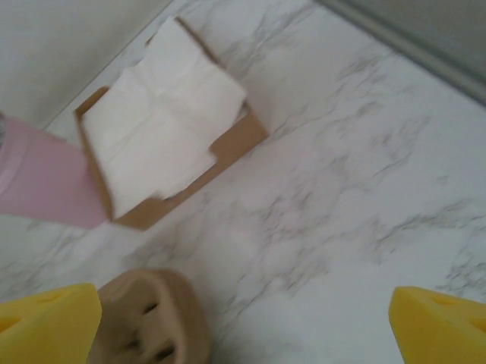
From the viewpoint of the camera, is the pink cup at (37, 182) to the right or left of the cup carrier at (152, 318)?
left
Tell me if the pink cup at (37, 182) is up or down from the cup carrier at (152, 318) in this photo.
up
